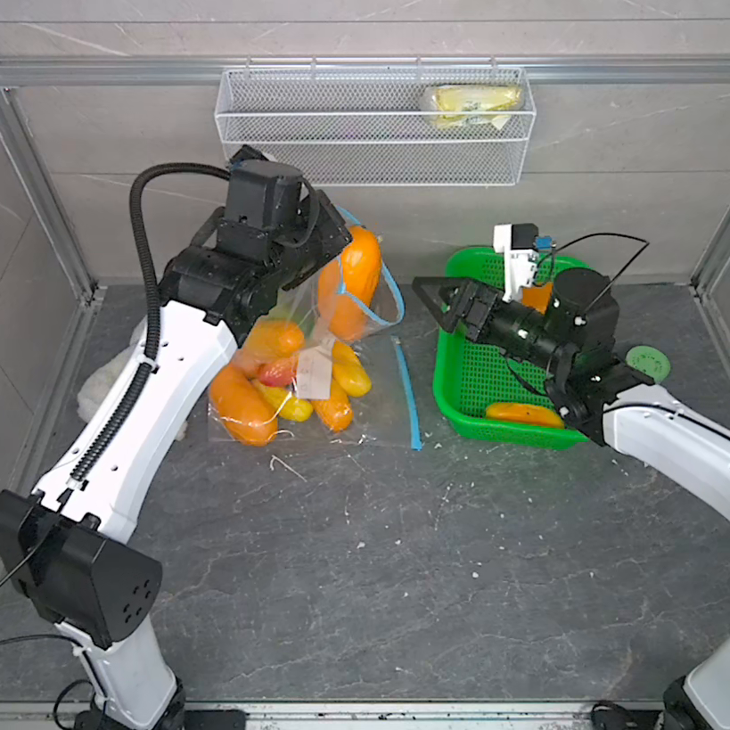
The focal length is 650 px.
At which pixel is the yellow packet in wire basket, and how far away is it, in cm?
(444, 97), 87.3 cm
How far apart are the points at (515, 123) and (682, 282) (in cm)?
57.6
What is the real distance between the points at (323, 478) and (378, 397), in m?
0.167
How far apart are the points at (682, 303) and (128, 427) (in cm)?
107.1
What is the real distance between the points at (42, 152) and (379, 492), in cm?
76.6
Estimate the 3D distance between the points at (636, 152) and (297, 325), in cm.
63.9
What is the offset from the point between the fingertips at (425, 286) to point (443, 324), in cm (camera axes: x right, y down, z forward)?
1.2, 4.9, -7.7
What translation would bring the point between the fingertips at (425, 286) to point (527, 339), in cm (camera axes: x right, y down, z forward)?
10.4, 6.5, -8.5
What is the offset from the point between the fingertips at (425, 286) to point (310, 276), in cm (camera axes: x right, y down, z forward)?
-13.4, -0.3, -10.2
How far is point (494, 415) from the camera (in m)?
0.992
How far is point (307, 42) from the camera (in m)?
0.918
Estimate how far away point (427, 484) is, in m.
0.969
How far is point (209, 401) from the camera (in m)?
0.971
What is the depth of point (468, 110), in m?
0.866
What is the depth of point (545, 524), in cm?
92.7
